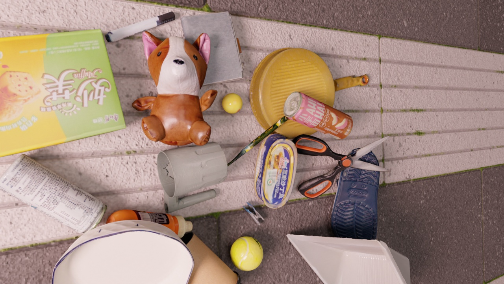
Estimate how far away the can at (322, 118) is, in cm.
74.9
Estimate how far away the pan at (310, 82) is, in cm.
82.5
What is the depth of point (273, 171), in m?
0.715
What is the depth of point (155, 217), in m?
0.592
